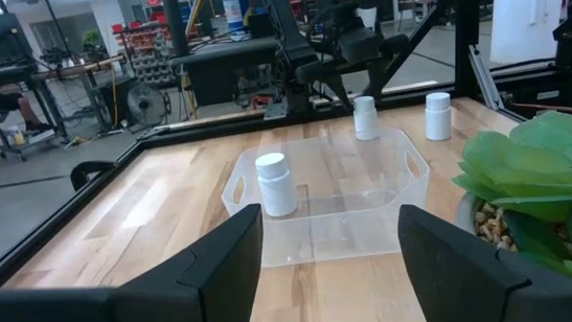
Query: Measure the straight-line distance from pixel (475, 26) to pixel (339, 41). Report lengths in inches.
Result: Around 17.7 inches, point to point.
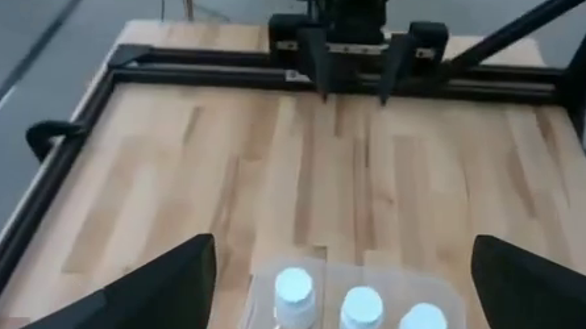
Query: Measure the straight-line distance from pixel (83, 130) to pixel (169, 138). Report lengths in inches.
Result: Around 5.6 inches, point to point.
